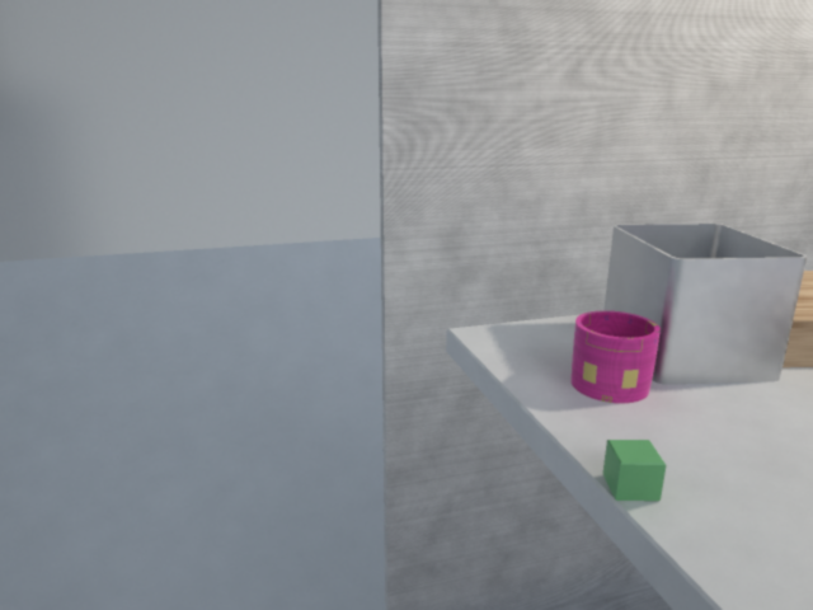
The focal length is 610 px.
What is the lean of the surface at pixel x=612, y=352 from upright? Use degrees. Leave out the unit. 0
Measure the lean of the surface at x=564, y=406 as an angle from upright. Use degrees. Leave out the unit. 90
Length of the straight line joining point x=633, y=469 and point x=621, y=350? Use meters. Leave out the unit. 0.137
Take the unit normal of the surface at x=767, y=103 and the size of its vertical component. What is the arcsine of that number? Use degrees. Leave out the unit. 0
